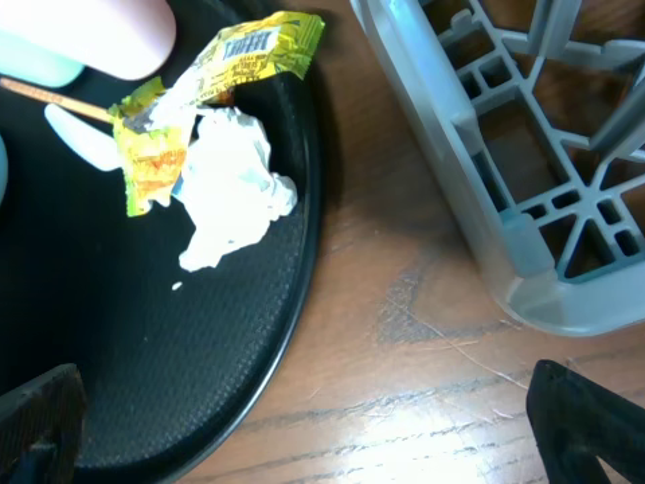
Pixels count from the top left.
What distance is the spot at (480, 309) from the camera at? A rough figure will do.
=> about 0.20 m
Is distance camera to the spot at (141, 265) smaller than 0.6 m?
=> yes
